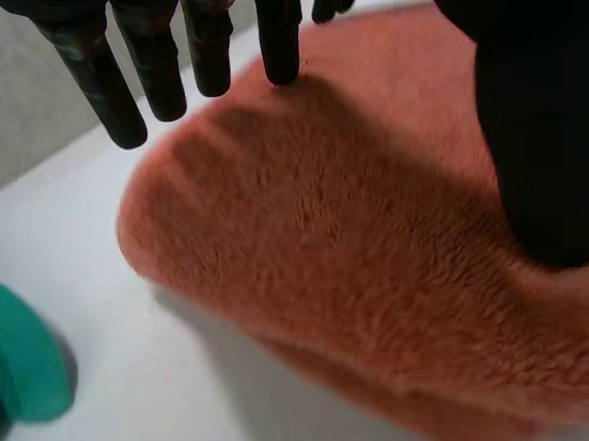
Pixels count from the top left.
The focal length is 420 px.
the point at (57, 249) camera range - 32.8 cm
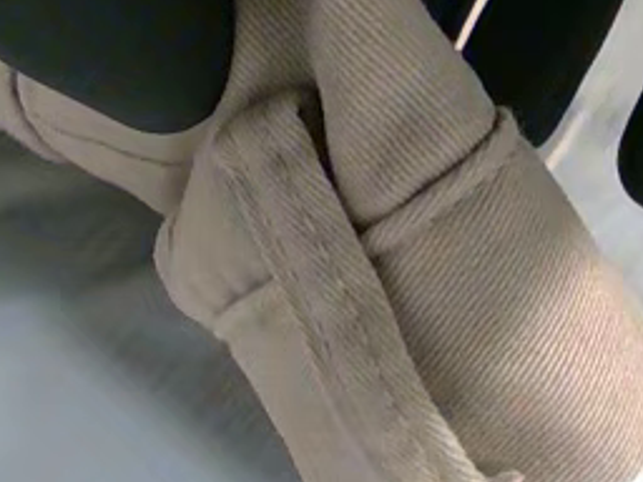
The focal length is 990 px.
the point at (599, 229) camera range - 59.9 cm
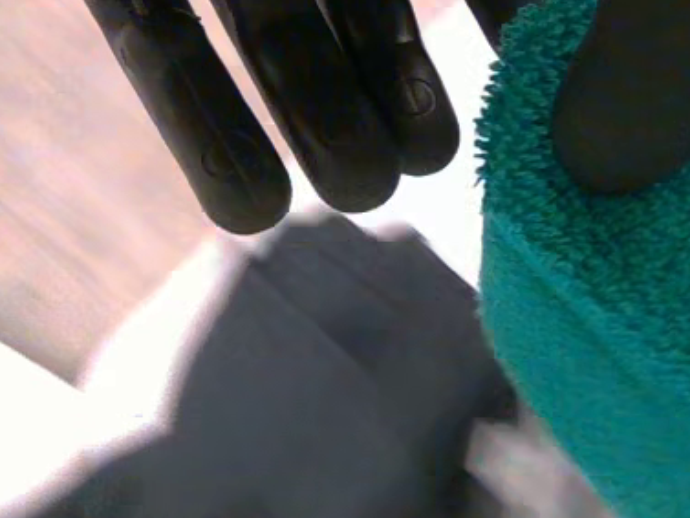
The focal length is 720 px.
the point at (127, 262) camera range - 65.4 cm
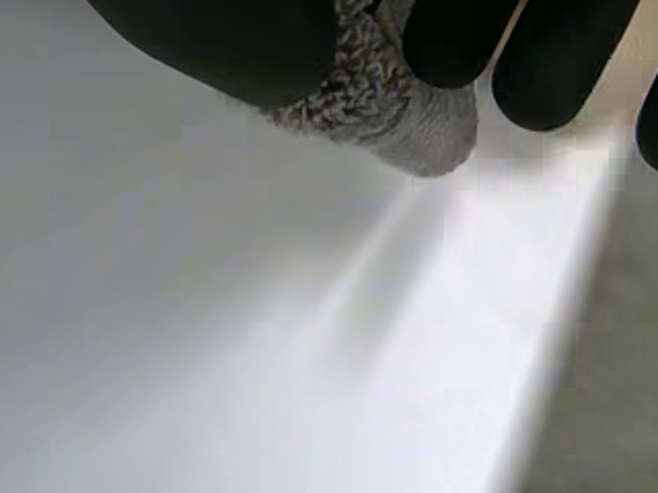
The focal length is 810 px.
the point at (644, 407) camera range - 90.9 cm
